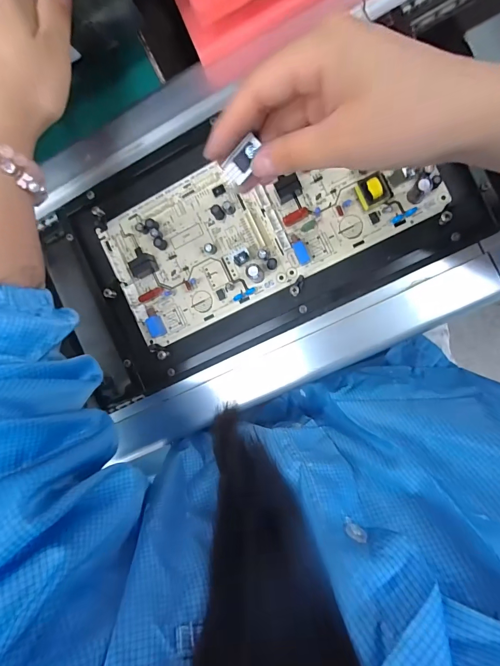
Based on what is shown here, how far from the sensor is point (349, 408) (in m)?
0.271

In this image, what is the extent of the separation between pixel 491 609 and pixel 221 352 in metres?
0.233

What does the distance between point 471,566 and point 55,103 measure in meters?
0.373

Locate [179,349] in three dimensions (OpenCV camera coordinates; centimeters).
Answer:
(-6.6, 1.5, 31.3)

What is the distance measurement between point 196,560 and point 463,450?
172mm

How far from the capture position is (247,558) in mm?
185

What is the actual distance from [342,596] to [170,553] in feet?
0.317

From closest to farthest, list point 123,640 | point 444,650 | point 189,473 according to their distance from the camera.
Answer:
point 444,650 < point 123,640 < point 189,473

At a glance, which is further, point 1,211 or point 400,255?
point 400,255

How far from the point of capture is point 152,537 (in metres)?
0.197

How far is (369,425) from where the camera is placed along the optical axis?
24.9 centimetres

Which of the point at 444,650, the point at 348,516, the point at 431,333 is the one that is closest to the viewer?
the point at 444,650

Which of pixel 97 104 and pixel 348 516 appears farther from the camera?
pixel 97 104

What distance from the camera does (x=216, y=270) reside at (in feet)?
1.006

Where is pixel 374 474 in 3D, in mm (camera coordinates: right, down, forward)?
(80, 91, 217)

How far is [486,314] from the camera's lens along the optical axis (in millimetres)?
930

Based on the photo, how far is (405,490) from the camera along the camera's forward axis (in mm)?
202

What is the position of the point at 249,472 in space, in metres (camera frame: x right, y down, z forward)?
(-0.001, 0.097, 0.233)

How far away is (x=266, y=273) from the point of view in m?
0.298

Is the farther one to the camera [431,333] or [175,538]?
[431,333]

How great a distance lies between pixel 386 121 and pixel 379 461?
0.641 feet

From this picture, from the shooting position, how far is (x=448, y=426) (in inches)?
8.65

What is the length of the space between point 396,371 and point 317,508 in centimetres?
17.0
